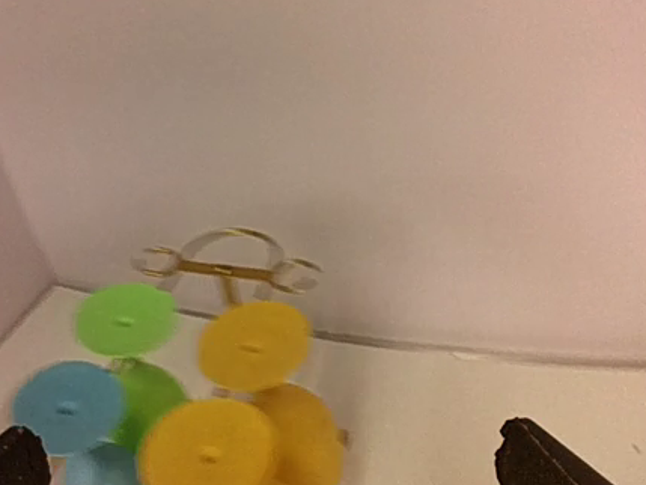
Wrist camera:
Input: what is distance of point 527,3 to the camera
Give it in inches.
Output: Roughly 17.5 inches.
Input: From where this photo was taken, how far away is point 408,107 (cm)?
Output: Around 55.0 centimetres.
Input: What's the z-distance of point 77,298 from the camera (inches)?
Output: Depth: 34.9 inches.
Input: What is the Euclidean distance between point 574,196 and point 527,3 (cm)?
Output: Just about 23.2 centimetres.
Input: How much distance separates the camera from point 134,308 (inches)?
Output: Point 134,308 sits about 13.7 inches away.
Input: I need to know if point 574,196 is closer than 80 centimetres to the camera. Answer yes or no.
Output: yes
